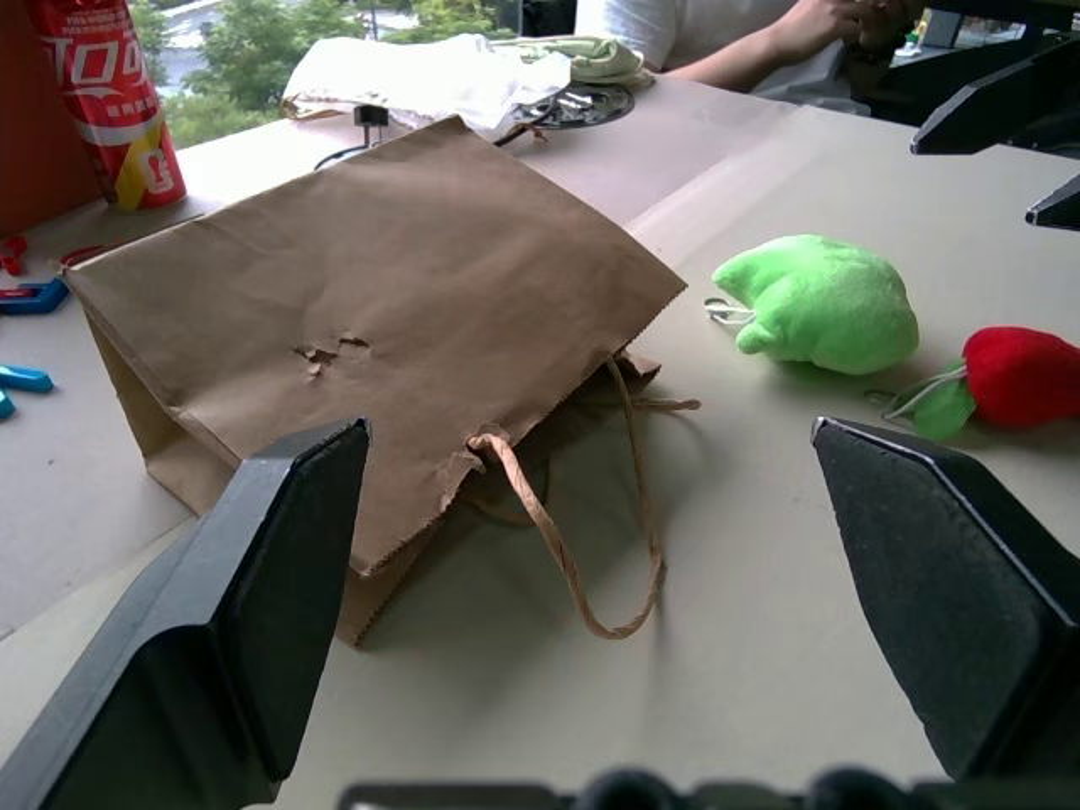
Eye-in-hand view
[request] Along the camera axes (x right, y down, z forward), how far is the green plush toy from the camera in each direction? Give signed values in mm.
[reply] [138, -55, 317]
